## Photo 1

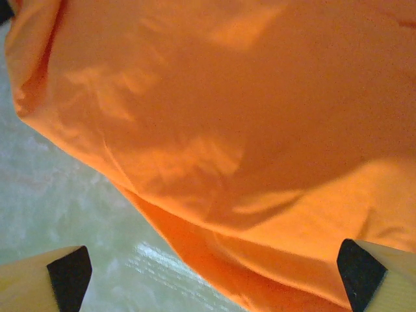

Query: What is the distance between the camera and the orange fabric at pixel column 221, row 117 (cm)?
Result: 17.8
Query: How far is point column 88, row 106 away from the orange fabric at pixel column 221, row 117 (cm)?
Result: 10.6
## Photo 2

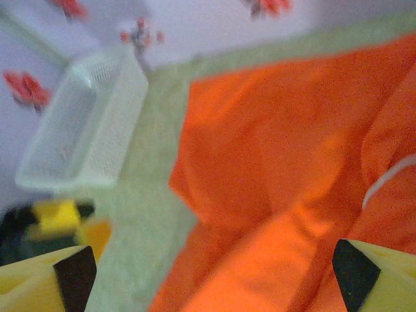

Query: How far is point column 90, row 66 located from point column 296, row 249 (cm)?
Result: 64.7
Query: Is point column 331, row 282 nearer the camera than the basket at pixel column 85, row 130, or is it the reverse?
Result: point column 331, row 282
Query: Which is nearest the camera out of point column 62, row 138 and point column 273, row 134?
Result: point column 273, row 134
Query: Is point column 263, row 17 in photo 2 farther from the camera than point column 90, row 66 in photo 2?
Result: No.
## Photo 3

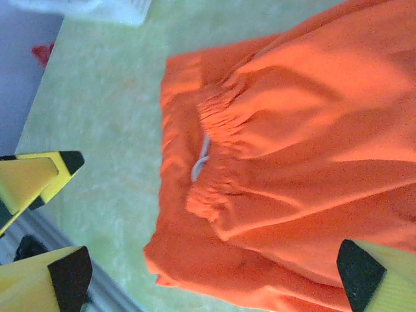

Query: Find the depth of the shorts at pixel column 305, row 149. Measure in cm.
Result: 24.2
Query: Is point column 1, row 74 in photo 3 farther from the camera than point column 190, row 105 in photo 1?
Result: Yes.
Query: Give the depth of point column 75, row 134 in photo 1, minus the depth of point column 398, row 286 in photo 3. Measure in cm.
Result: 12.8
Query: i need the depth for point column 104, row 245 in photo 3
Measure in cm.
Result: 39.3
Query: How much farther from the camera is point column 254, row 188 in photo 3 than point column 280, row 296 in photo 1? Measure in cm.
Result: 8.6
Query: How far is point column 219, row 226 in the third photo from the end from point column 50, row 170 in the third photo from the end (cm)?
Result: 21.1
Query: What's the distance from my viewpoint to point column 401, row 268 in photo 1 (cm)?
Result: 6.8
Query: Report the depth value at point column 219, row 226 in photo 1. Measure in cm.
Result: 16.4
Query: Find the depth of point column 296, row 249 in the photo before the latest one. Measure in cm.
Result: 27.4
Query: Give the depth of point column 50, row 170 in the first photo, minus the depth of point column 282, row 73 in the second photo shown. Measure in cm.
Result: -15.6
